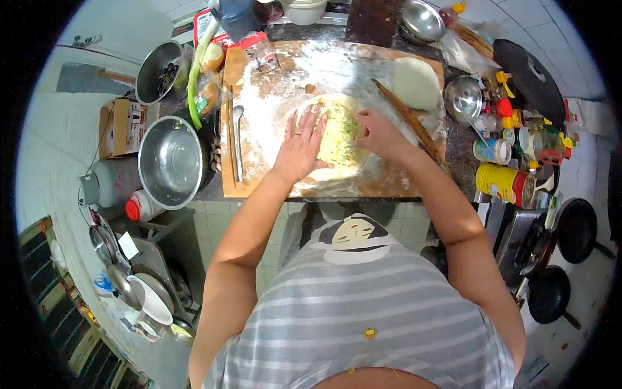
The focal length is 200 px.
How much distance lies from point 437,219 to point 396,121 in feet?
0.901

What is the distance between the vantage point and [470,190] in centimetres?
51.9

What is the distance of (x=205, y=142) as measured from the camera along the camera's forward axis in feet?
1.434

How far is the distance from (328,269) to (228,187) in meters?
0.354

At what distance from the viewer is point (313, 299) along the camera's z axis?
0.183 meters

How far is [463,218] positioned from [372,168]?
0.252 m

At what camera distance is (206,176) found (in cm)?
46.5

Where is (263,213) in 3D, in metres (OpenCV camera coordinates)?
(-0.098, 0.030, 0.330)

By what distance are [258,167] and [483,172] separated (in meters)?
0.673

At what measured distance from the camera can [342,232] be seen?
1.025 feet

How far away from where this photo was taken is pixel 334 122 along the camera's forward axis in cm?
39.2

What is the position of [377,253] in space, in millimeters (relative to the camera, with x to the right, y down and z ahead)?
(66, 68, 219)

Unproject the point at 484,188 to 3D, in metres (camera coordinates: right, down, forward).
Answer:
(0.537, -0.022, 0.491)

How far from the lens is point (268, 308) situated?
0.595 feet

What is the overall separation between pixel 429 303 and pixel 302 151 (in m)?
0.331

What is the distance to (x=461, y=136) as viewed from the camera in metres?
0.484

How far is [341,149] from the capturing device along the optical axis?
16.17 inches
